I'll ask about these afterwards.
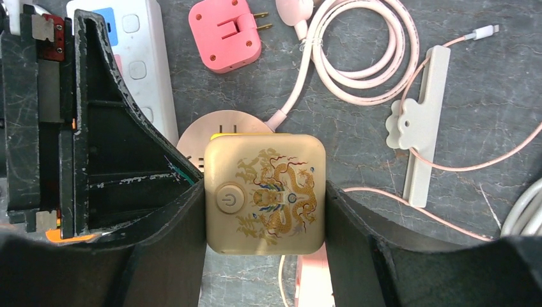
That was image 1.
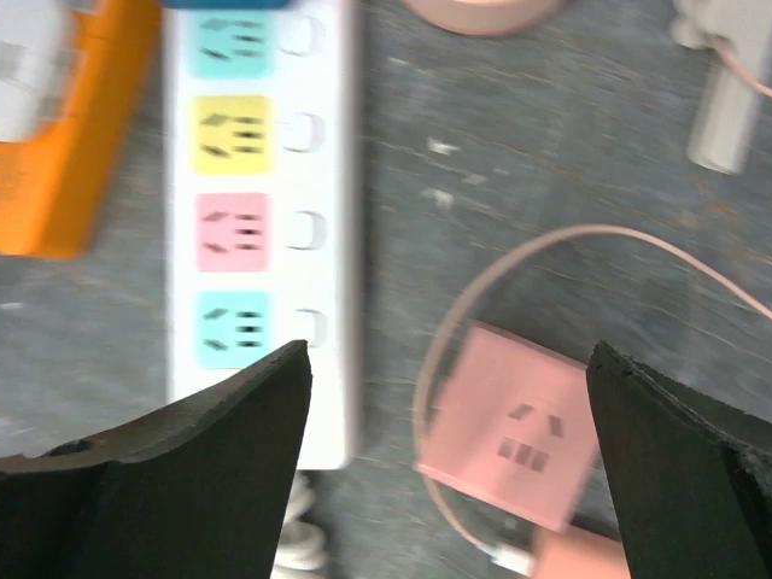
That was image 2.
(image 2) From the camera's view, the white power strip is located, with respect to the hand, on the left.
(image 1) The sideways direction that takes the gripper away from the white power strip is right.
